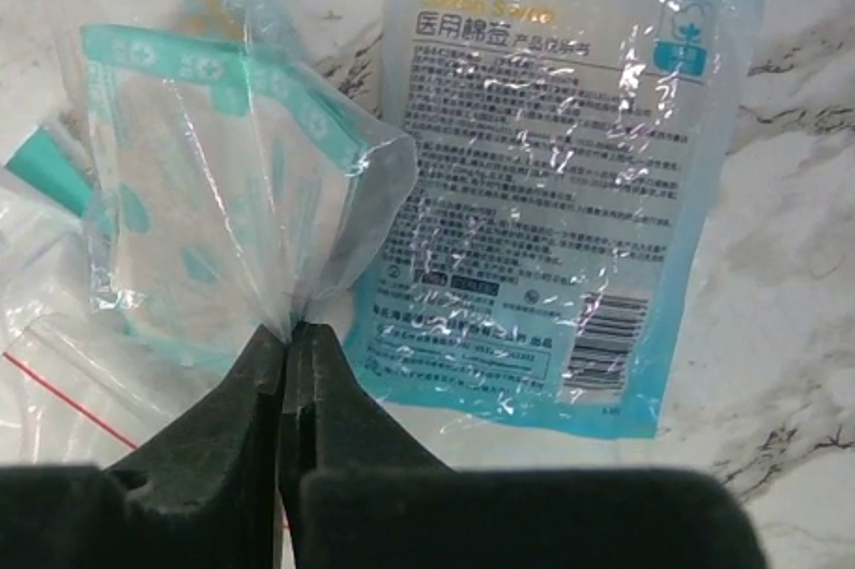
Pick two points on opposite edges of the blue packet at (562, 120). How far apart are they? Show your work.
Physical size: about 8.4 cm
Opposite edges: (384, 99), (728, 141)
Size in pixels = sqrt((728 - 384)^2 + (141 - 99)^2) = 347 px
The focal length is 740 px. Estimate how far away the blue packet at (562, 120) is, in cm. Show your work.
Depth = focal length * physical size / size in pixels = 740 * 8.4 / 347 = 17.9 cm
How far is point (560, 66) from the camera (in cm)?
17.7
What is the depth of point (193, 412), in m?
0.096
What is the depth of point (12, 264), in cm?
22.2
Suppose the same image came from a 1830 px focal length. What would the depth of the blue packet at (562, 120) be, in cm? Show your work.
Depth = focal length * physical size / size in pixels = 1830 * 8.4 / 347 = 44.3 cm
